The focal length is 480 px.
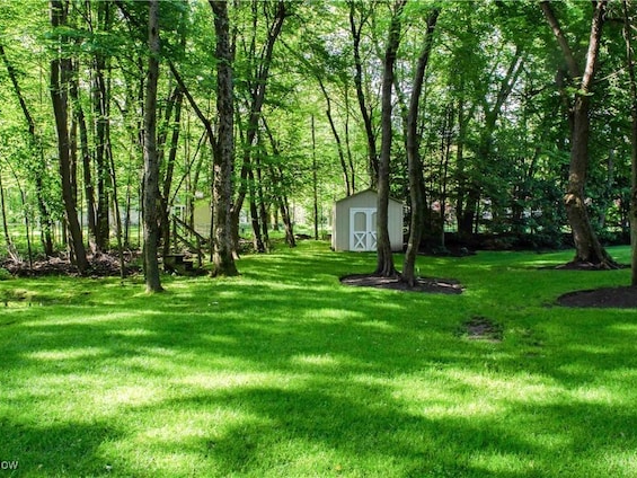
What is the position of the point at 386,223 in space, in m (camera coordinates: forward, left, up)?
(11.19, -1.58, 0.36)

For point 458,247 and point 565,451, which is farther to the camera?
point 458,247

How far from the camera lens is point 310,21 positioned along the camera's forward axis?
15905 mm

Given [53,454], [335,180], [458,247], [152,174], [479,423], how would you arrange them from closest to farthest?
[53,454]
[479,423]
[152,174]
[458,247]
[335,180]

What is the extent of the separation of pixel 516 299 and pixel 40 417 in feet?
24.7

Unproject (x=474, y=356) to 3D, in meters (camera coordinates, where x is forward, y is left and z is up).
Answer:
(5.02, -1.63, -1.23)

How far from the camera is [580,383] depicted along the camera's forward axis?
418 centimetres

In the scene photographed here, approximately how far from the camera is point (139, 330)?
226 inches

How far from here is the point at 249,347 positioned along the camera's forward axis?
5.16m

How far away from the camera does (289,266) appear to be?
13442 millimetres

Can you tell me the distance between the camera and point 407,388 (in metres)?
4.01

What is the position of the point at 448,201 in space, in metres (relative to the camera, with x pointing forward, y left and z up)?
(20.99, -5.67, 1.65)

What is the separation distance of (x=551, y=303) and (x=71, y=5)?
43.3 ft

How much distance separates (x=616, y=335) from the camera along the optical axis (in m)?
5.71

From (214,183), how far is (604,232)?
17041mm

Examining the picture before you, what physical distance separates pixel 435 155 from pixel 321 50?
24.6ft

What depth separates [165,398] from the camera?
364 cm

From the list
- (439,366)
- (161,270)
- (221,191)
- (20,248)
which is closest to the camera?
(439,366)

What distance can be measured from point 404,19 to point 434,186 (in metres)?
11.5

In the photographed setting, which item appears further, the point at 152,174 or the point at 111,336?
the point at 152,174

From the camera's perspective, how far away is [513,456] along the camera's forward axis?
2954 mm

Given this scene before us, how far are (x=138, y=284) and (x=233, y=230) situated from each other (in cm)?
633

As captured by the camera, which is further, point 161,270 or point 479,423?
point 161,270
